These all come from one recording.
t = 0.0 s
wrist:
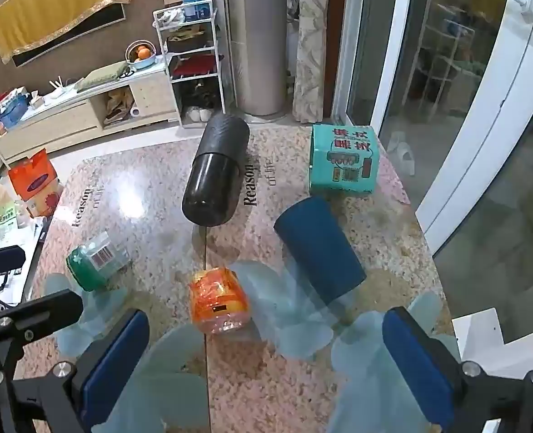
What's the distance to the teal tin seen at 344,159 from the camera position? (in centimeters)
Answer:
35.6
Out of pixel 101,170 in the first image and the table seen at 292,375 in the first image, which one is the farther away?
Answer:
pixel 101,170 in the first image
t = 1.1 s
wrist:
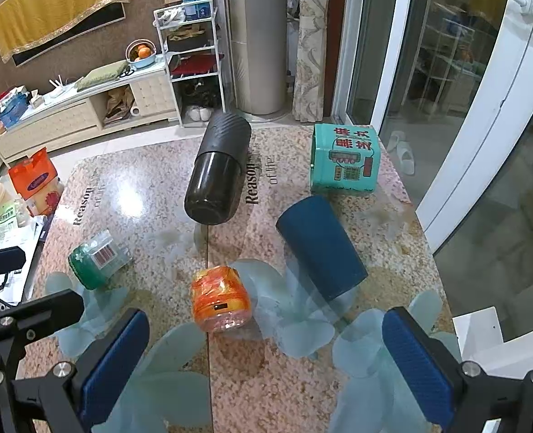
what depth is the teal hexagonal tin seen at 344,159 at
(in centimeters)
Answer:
35.9
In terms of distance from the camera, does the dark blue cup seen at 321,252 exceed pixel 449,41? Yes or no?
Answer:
No
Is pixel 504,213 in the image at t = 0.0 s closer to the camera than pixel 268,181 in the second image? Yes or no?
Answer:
No
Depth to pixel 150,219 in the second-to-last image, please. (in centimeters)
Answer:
41.8
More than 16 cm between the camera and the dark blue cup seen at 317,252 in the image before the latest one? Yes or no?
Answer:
Yes
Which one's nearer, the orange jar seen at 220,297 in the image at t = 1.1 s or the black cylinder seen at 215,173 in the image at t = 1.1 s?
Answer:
orange jar
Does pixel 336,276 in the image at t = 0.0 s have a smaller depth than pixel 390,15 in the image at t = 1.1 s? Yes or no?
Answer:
Yes
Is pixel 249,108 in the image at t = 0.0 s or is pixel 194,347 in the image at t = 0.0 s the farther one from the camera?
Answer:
pixel 249,108 in the image at t = 0.0 s
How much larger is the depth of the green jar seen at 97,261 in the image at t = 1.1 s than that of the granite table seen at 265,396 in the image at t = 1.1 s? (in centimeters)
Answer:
4.6
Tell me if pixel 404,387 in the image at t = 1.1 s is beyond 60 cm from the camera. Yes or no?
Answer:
No
